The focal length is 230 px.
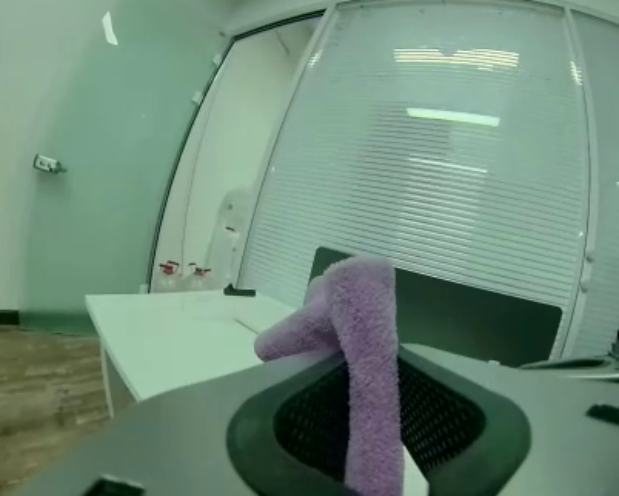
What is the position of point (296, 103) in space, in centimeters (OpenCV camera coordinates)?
(-9.1, -69.2, 103.1)

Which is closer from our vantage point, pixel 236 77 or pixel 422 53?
pixel 422 53

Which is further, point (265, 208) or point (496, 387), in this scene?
point (265, 208)

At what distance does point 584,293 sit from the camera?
374mm

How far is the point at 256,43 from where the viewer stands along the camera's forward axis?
69.03 inches

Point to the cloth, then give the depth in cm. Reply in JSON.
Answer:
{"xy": [361, 382], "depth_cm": 8.6}

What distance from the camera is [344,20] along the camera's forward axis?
3.215 ft

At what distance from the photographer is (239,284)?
1.082 meters

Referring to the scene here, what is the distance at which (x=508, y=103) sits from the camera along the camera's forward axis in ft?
1.783

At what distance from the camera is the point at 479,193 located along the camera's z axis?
1.957 ft

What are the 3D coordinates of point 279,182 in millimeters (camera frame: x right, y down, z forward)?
(-137, -284, 1016)

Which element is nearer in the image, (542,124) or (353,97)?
(542,124)

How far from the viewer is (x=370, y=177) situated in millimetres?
802

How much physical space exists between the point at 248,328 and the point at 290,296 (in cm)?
29.8

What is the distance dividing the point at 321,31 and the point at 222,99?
1143mm

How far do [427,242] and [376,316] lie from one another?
683 mm

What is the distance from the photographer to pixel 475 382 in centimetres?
5.8

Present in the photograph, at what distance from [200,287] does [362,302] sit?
232.0 cm
